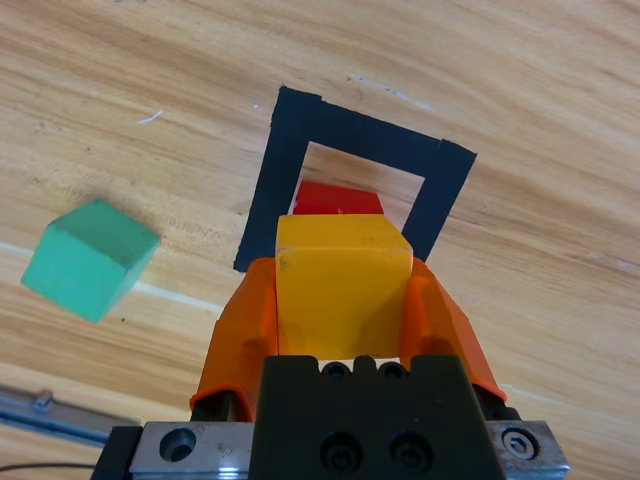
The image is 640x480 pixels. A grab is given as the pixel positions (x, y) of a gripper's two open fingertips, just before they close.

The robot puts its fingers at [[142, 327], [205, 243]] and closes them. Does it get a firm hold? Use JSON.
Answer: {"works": false, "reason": "misses"}

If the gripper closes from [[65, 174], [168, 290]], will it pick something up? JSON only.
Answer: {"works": true}

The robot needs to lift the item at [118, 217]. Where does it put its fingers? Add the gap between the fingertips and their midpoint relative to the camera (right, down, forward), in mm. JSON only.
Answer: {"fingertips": [[60, 206], [126, 306]], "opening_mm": 65, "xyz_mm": [-124, 6, 214]}

